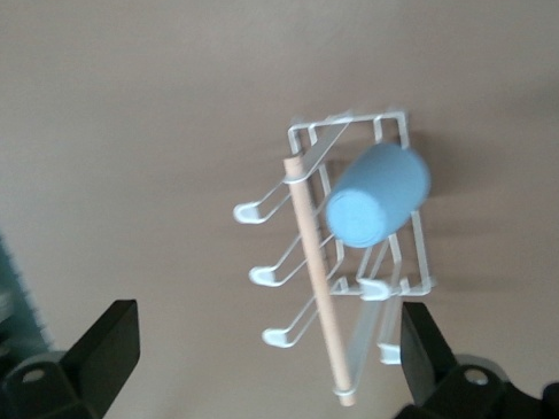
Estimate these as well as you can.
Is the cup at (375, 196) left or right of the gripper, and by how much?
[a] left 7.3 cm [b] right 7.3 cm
b
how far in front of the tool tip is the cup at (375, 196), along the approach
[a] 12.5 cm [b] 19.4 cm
b
